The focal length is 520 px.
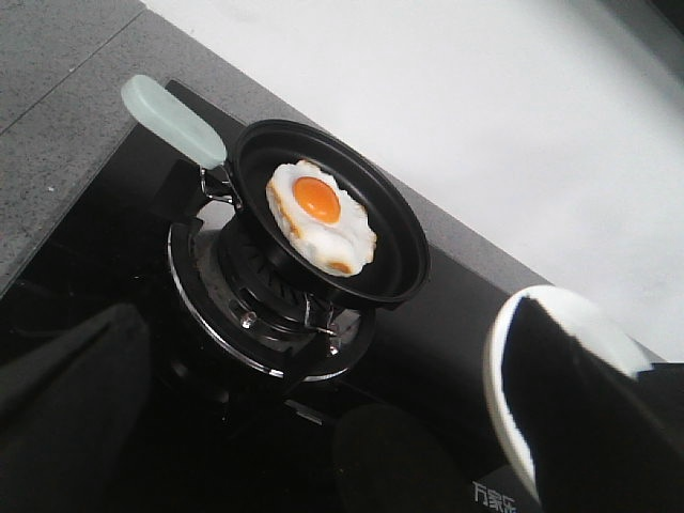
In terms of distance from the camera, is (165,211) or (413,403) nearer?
(165,211)

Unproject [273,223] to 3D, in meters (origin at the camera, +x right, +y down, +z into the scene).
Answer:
(-0.046, -0.006, 0.343)

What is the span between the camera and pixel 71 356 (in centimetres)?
7.7

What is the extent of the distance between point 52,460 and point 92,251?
0.28 metres

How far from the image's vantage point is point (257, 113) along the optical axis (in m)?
0.56

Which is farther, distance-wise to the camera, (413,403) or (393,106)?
(393,106)

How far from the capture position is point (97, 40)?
46.8 centimetres

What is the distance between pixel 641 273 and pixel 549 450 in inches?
29.89

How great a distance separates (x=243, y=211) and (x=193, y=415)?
0.12 metres

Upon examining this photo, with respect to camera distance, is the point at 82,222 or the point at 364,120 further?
the point at 364,120

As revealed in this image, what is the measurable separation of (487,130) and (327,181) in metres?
0.28

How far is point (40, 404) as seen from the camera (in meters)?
0.07

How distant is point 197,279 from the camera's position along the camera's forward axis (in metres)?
0.34

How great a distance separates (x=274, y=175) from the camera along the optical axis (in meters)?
0.37

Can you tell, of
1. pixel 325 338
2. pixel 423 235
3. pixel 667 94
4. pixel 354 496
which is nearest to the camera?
pixel 325 338

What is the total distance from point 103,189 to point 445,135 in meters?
0.40

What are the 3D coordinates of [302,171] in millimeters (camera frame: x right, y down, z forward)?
(-30, -47, 399)

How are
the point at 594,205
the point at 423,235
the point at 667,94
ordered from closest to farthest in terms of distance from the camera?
the point at 423,235 < the point at 667,94 < the point at 594,205

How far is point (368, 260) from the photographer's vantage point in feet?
1.23

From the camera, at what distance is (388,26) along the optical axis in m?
0.55

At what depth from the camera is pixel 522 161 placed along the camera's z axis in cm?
63.9

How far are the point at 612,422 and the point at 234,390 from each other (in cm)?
27.9

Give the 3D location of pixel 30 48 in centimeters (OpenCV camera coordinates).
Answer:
(-24.2, -14.3, 40.9)
